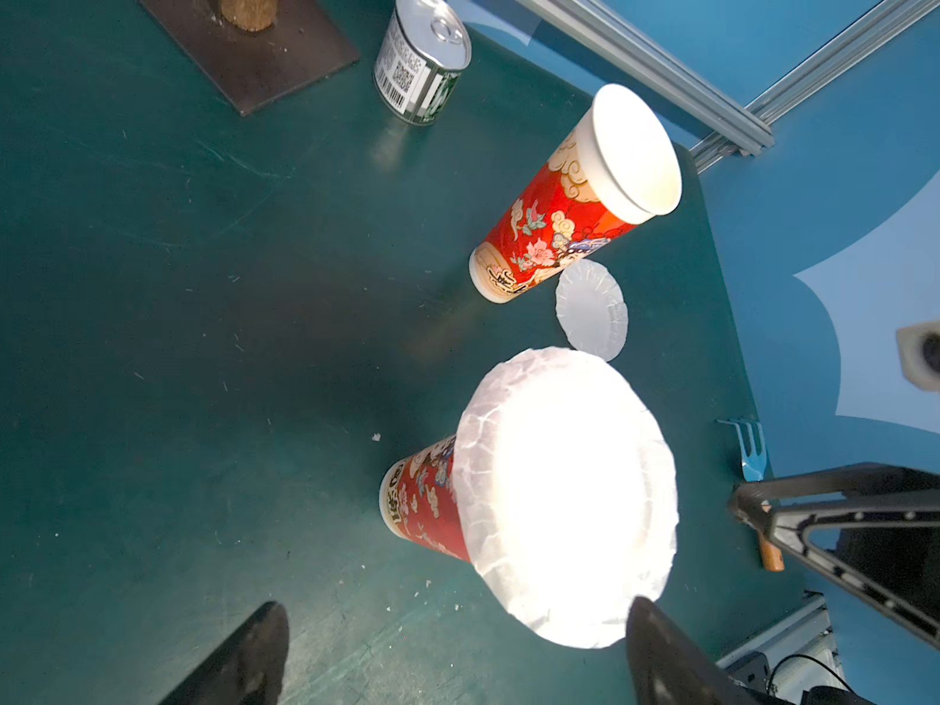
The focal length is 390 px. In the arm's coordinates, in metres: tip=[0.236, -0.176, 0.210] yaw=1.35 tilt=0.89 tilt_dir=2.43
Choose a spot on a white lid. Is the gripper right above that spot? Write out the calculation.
White lid: at (563, 476)
Where the gripper would land: (302, 538)
Gap right in the image: about 0.065 m
Gap up in the image: about 0.031 m
Image right, in the arm's axes = (cos(yaw), sin(yaw)) = (cos(1.35), sin(1.35)) = (0.219, 0.976)
Image up, in the arm's axes = (-sin(yaw), cos(yaw)) = (-0.976, 0.219)
Move = gap right * image right + gap up * image up = 0.065 * (0.219, 0.976) + 0.031 * (-0.976, 0.219) = (-0.016, 0.070) m
New position = tip + move = (0.236, -0.176) + (-0.016, 0.070) = (0.220, -0.106) m
Length of the move = sqrt((-0.016)^2 + 0.070^2) = 0.072 m
Lined up (within 0.02 m)? 0.072 >= 0.02, so no
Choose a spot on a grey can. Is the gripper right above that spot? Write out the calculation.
Grey can: at (425, 50)
Where the gripper would land: (302, 538)
Gap right in the image: about 0.050 m
Gap up in the image: about 0.369 m
Image right, in the arm's axes = (cos(yaw), sin(yaw)) = (cos(1.35), sin(1.35)) = (0.219, 0.976)
Image up, in the arm's axes = (-sin(yaw), cos(yaw)) = (-0.976, 0.219)
Move = gap right * image right + gap up * image up = 0.050 * (0.219, 0.976) + 0.369 * (-0.976, 0.219) = (-0.349, 0.130) m
New position = tip + move = (0.236, -0.176) + (-0.349, 0.130) = (-0.113, -0.046) m
Length of the move = sqrt((-0.349)^2 + 0.130^2) = 0.372 m
Lined up (within 0.02 m)? 0.372 >= 0.02, so no
